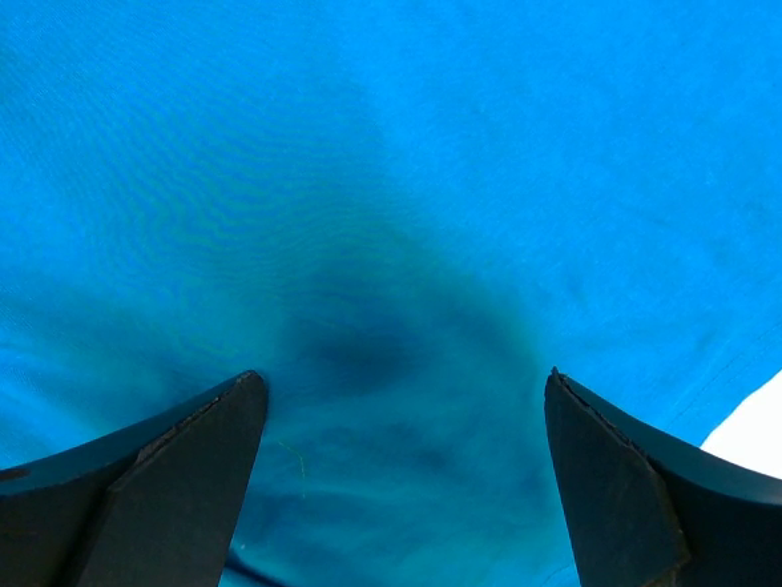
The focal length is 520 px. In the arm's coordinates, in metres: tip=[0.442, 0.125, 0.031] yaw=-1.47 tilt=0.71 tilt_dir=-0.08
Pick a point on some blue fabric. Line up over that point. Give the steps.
Blue fabric: at (400, 209)
Where the gripper would land: (399, 372)
Offset right in the image: about 0.000 m
Offset up in the image: about 0.049 m
Image right, in the arm's axes = (cos(yaw), sin(yaw)) = (cos(-1.47), sin(-1.47)) = (0.101, -0.995)
Image up, in the arm's axes = (-sin(yaw), cos(yaw)) = (0.995, 0.101)
Move = offset right * image right + offset up * image up = 0.000 * (0.101, -0.995) + 0.049 * (0.995, 0.101) = (0.049, 0.005) m
Target = tip + move = (0.442, 0.125) + (0.049, 0.005) = (0.491, 0.130) m
Length of the move = sqrt(0.049^2 + 0.005^2) = 0.049 m
Lined up to begin with (within 0.02 m)? 0.049 >= 0.02, so no
